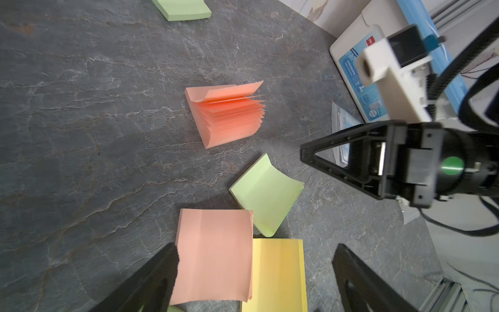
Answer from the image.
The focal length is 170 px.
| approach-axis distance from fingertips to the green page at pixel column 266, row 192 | 129 mm. |
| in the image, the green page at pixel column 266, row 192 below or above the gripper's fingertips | Above. |
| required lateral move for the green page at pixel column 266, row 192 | Right. |
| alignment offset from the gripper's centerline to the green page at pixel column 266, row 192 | Right 18 mm / down 63 mm. |
